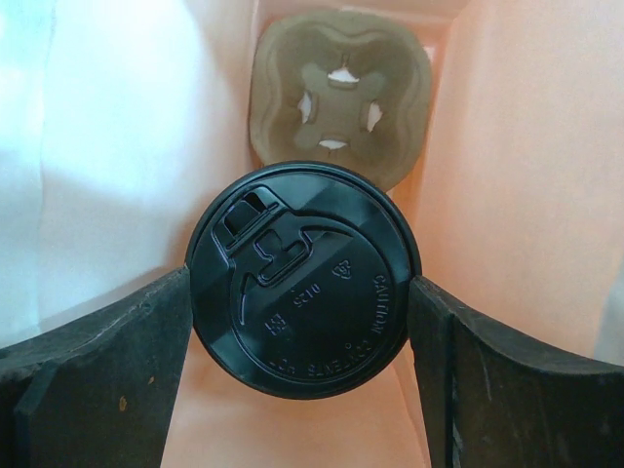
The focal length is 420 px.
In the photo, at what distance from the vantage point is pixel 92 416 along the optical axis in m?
0.082

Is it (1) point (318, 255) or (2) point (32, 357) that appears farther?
(1) point (318, 255)

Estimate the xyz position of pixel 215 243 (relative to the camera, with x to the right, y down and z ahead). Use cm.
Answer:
(-3.5, 0.3, 15.2)

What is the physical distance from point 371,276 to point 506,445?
84mm

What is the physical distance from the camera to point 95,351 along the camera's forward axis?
83 millimetres

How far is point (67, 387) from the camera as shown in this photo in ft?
0.244

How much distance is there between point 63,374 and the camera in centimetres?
7.3

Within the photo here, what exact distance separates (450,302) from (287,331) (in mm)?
65

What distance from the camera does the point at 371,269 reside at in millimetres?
150

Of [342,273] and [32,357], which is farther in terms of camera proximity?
[342,273]

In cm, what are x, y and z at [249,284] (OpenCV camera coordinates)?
(-2.3, 1.8, 15.3)

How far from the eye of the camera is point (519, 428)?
6.5 centimetres

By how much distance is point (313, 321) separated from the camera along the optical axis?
15.3cm

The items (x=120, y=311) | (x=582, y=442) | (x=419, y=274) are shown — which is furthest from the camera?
(x=419, y=274)

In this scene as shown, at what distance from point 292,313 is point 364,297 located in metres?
0.027

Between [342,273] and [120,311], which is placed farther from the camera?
[342,273]

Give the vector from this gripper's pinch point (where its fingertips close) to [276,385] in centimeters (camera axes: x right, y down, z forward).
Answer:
(-0.9, 3.8, 0.3)

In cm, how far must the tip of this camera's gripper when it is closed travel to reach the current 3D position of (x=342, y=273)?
1.6

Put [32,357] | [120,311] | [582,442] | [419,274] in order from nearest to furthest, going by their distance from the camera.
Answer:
[582,442], [32,357], [120,311], [419,274]

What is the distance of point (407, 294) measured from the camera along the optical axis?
14.7cm

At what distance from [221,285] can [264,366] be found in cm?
3.3

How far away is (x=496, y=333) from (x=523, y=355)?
14mm

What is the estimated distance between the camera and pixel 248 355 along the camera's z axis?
0.497ft

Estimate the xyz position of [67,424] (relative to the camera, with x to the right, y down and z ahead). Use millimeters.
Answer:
(-43, 34, 74)

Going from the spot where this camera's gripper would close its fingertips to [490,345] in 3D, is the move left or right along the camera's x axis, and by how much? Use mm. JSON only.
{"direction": "right", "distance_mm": 39}
